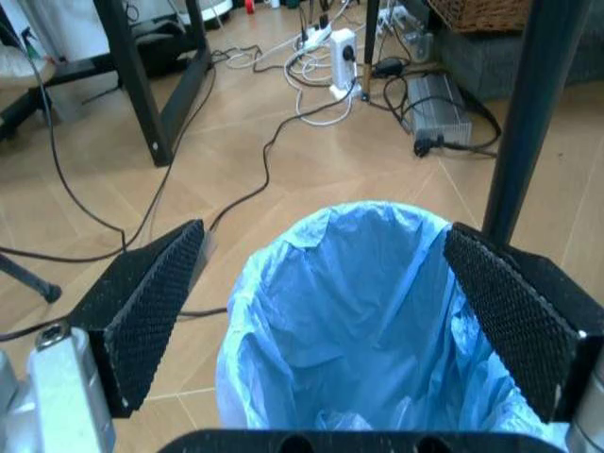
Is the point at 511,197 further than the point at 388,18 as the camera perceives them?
No

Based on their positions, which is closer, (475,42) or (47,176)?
(475,42)

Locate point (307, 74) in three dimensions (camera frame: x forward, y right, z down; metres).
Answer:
(1.312, 0.022, -0.496)

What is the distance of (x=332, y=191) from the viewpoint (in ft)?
2.609

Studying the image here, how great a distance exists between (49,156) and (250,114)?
855 mm

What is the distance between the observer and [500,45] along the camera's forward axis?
88.6 cm

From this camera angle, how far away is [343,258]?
361mm

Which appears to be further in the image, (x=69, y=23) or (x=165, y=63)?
(x=69, y=23)

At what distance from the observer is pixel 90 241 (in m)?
0.837

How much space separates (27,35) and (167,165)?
5.742 ft

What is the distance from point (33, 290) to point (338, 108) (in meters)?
0.959

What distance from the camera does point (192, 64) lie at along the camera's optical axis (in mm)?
1389

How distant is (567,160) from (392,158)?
39.7cm

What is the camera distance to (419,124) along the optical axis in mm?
842

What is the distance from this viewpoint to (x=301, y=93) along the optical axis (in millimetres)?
1200

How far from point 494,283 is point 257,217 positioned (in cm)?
70.9

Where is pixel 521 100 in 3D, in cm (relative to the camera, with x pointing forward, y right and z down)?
(31.0, 22.3, -9.8)

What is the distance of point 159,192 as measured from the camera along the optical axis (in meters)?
0.927

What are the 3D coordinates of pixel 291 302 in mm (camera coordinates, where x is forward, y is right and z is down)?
(349, -12, 63)

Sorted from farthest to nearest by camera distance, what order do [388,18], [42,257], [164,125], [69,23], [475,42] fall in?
[69,23] > [388,18] > [164,125] > [475,42] > [42,257]

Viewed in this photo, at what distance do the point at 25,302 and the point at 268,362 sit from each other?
2.468 ft

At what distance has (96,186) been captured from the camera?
40.24 inches

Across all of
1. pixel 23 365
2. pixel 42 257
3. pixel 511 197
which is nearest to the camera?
pixel 511 197
